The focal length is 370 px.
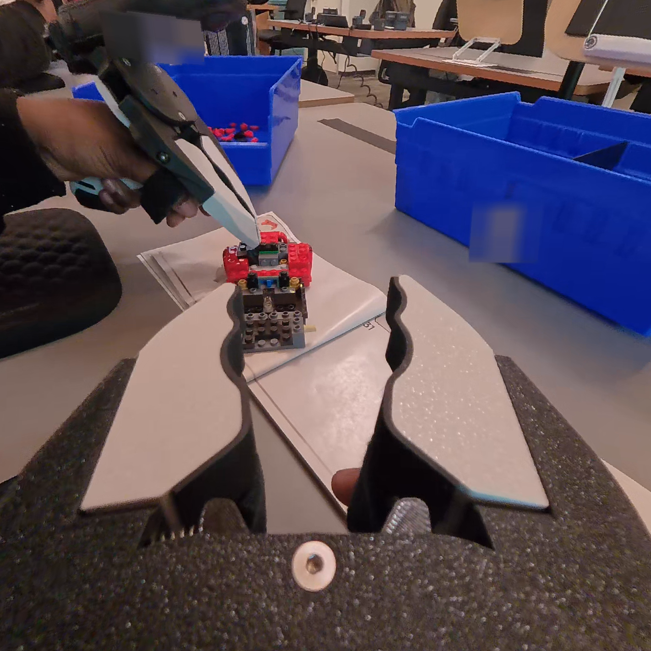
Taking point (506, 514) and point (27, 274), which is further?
point (27, 274)

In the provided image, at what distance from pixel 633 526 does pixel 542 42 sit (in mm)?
3106

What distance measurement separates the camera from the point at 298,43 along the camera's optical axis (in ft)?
8.742

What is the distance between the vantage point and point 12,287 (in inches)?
10.04

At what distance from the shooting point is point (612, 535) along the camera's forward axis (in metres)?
0.058

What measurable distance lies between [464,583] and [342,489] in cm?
13.8

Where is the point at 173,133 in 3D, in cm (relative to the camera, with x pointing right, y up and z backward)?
(-10.3, 13.0, -24.2)

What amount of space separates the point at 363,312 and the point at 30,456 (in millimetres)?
210

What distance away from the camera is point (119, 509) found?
0.200ft

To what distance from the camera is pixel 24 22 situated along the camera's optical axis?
2.214ft

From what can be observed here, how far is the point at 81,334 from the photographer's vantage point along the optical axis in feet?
0.829

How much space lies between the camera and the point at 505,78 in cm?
152.8

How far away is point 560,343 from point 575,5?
41.4 centimetres

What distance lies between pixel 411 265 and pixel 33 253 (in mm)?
316

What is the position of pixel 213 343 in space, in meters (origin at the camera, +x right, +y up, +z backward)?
(-0.029, -0.004, -0.096)

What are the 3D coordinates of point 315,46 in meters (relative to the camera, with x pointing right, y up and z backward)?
(-0.074, 1.975, -2.527)

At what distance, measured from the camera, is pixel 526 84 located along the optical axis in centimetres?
147.1

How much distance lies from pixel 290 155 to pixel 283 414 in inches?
18.11

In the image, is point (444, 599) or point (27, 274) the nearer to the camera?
point (444, 599)

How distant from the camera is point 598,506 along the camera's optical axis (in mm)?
62
